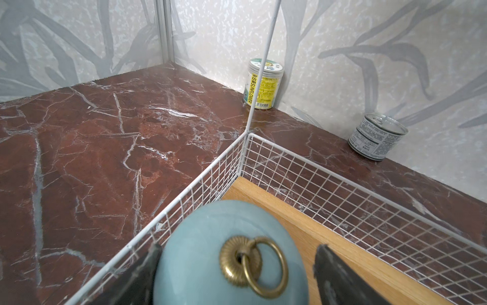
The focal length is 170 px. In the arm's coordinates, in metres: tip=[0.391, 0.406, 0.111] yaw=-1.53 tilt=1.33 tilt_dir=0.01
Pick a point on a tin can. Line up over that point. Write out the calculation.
Tin can: pixel (379, 131)
Going straight down, the gripper lands at: (238, 251)
Error right in the picture ≈ 0.268 m
Error up in the picture ≈ 0.227 m
Picture right, in the arm's axes = (cos(yaw), sin(yaw)) = (cos(-1.53), sin(-1.53)) = (0.041, -0.999)
Picture up, in the arm's axes = (-sin(yaw), cos(yaw)) = (0.999, 0.041)
Move = error right × picture right + error up × picture up = 0.268 × (0.041, -0.999) + 0.227 × (0.999, 0.041) = (0.238, -0.258) m
New position = tip + move = (0.391, 0.406) + (0.238, -0.258) = (0.629, 0.148) m
Length of the move = √(0.238² + (-0.258)²) = 0.351 m
Lined up before the move (within 0.02 m)? 0.351 ≥ 0.02, so no
